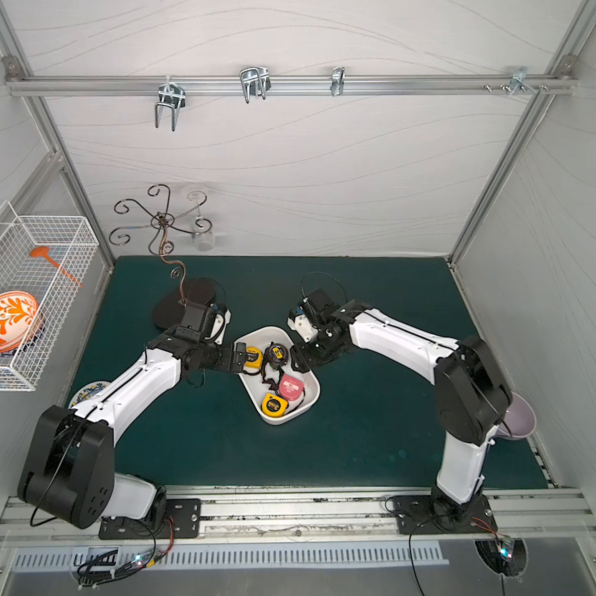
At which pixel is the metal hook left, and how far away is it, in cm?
(172, 95), 79.6 cm
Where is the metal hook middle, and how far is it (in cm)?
(256, 81), 78.2 cm
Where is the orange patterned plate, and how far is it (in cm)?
(0, 324), 64.5 cm
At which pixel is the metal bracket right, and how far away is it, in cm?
(520, 80), 78.0 cm
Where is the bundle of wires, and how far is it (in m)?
(153, 552), 0.668 m
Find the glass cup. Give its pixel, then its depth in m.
(203, 239), 1.027 m
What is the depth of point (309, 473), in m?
0.812
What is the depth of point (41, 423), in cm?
43.8
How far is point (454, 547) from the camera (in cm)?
72.4
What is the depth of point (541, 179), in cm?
89.7
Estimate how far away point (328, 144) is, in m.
0.963
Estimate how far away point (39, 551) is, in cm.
71.1
